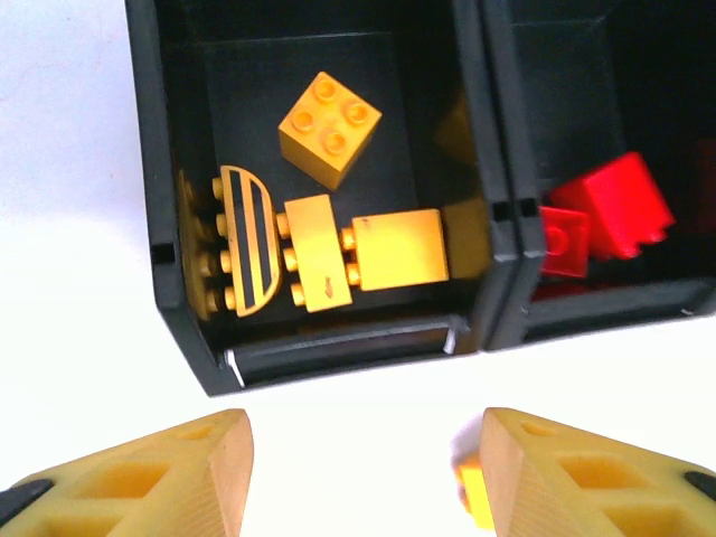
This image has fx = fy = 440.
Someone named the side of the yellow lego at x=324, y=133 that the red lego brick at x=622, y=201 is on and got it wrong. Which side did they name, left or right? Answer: Left.
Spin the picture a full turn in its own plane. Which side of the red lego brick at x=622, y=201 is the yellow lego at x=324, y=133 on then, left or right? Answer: Left.
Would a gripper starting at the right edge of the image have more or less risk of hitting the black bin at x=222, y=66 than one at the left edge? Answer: Less.
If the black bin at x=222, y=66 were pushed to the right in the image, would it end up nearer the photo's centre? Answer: Yes.
